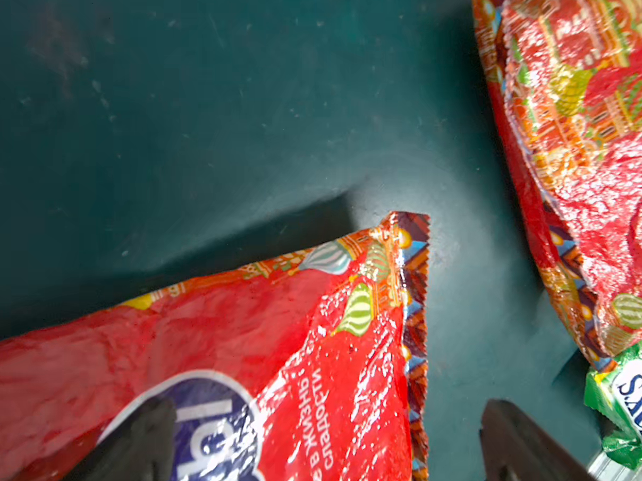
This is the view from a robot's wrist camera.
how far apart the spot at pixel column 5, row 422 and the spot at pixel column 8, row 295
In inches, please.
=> 1.7 in.
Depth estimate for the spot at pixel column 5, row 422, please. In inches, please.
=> 3.9 in.
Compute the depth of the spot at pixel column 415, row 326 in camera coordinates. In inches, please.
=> 6.5 in.
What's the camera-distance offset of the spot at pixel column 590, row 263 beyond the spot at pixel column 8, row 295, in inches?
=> 2.6 in.
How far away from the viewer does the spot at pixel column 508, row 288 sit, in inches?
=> 8.8 in.
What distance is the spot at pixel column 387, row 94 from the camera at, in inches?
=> 6.4 in.
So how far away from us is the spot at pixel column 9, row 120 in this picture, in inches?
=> 4.5 in.
